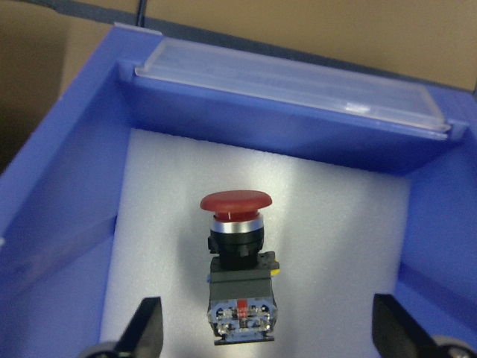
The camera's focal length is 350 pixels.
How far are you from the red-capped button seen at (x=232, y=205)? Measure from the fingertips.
Approx. 2.0in.

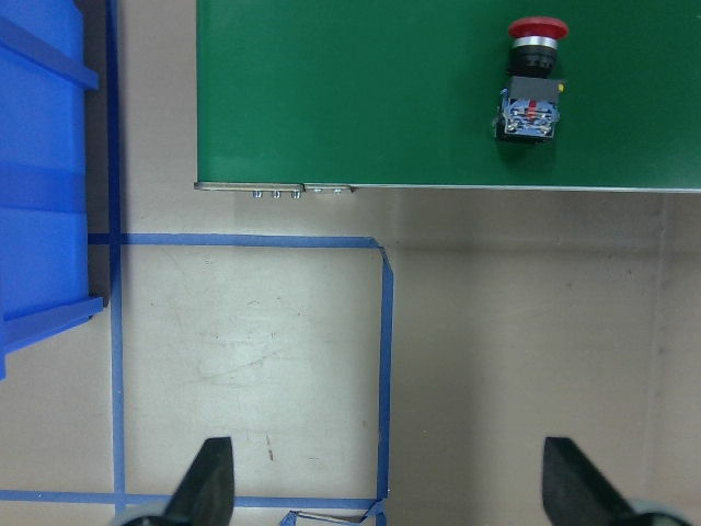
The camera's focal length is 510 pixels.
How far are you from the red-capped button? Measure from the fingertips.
Approx. 12.0in.

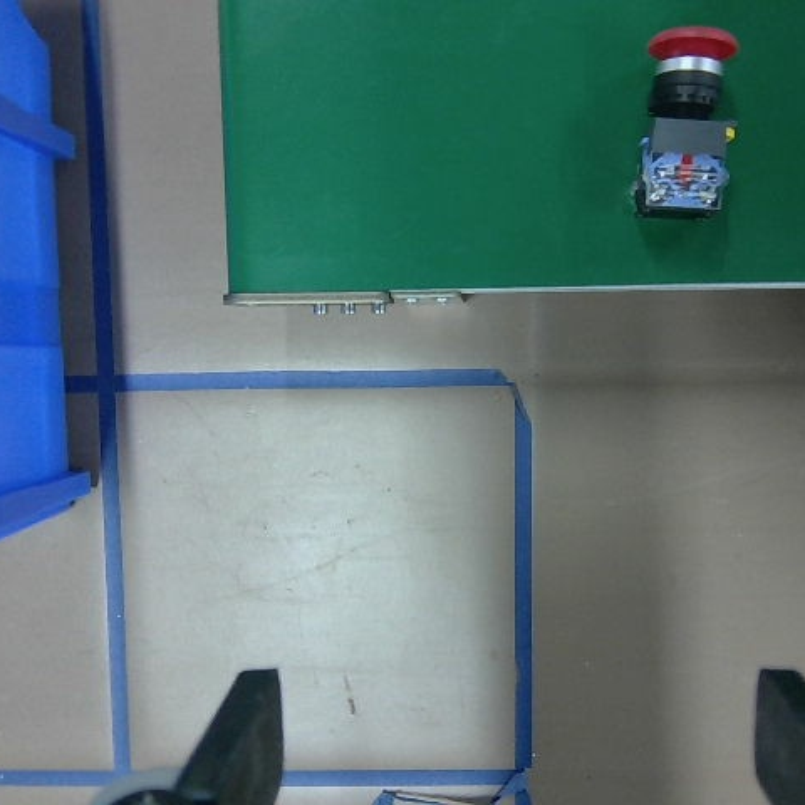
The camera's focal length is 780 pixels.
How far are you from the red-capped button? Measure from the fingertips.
Approx. 11.7in.

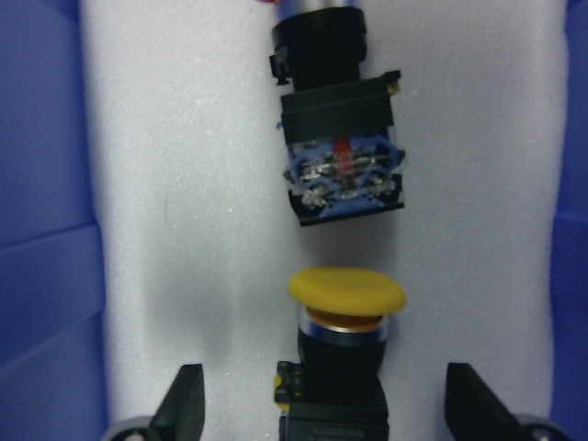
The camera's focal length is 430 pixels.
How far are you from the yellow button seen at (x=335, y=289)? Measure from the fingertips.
Approx. 1.7in.

